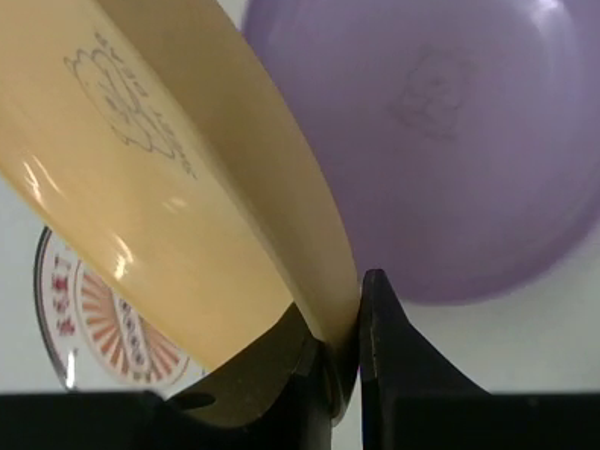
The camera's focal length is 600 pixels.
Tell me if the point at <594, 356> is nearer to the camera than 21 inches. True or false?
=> true
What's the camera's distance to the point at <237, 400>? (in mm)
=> Somewhere near 74 millimetres.
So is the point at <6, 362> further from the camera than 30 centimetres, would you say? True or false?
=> true
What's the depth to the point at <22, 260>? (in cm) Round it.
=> 50 centimetres.
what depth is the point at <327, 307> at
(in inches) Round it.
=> 4 inches or so.
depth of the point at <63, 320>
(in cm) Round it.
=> About 46 centimetres from the camera.
